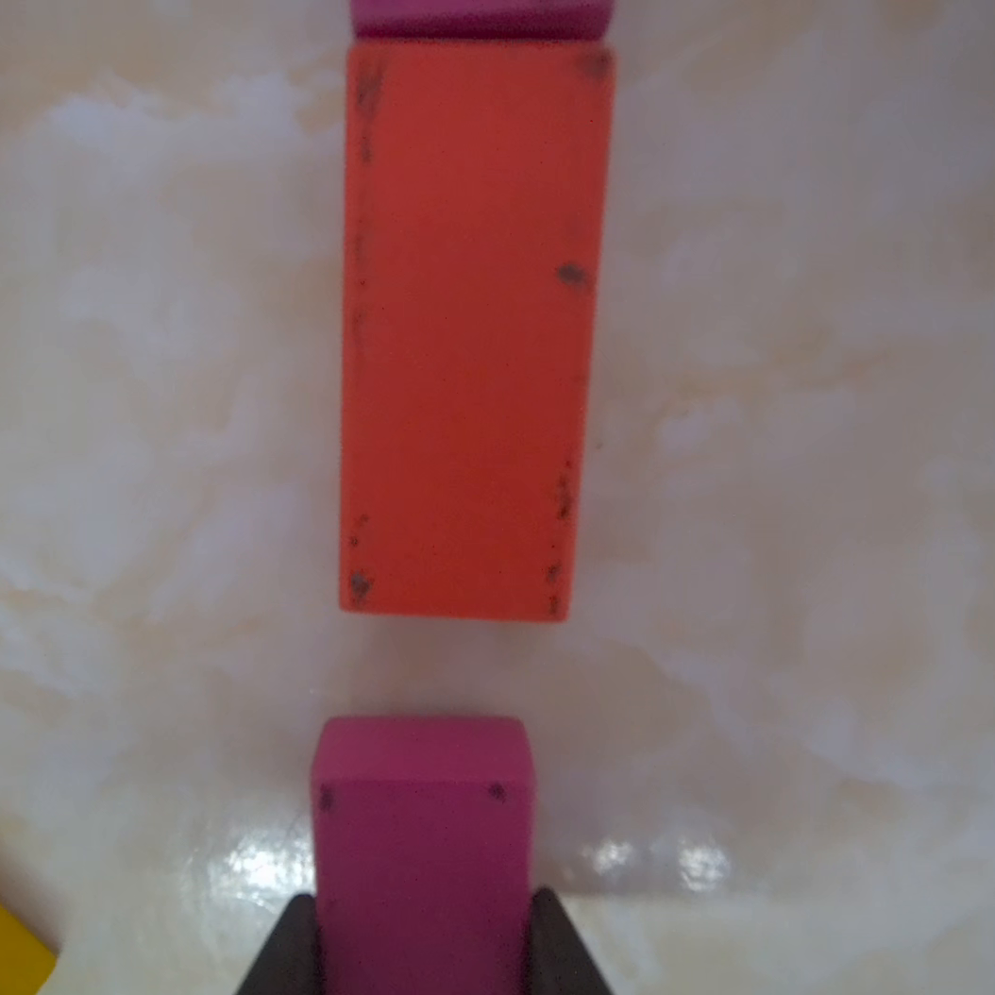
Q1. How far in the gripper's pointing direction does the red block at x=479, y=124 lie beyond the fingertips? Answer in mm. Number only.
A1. 23

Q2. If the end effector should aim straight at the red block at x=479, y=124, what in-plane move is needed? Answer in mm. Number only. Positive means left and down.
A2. -7, -98

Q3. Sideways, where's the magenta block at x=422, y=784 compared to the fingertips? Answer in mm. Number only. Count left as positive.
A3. -1

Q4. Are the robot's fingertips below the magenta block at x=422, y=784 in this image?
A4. yes

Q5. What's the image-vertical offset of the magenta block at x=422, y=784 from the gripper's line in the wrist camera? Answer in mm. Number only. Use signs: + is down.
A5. -28

